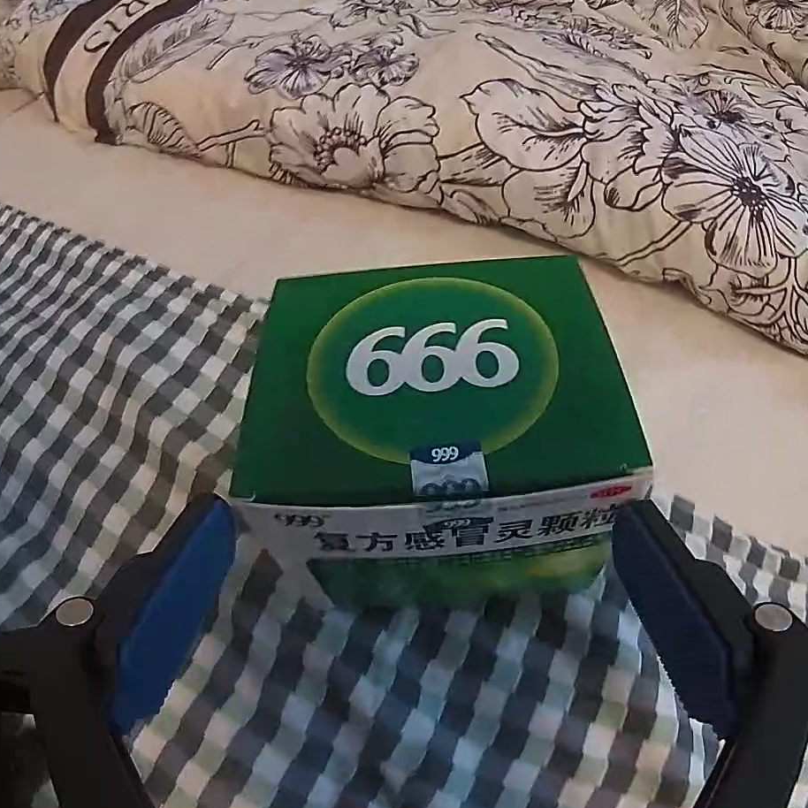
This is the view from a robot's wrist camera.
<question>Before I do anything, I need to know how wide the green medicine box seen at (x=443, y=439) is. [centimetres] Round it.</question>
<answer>I'd say 9 cm.</answer>
